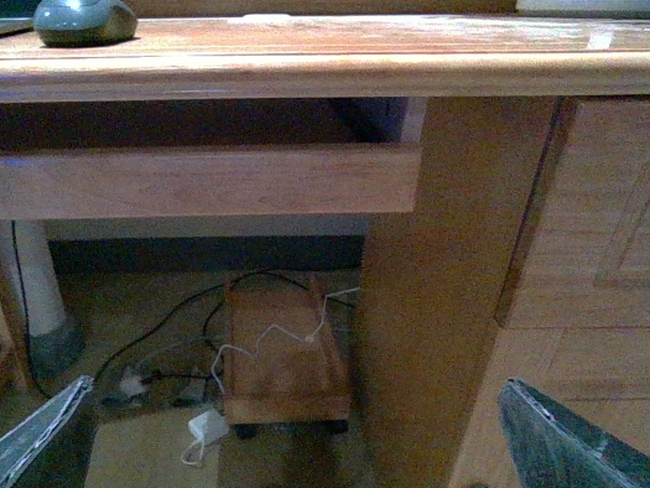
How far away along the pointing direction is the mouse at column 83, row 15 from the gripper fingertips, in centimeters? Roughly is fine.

33 centimeters or so.

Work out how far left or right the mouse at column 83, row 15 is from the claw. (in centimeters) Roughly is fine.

13 centimeters to the left or so.

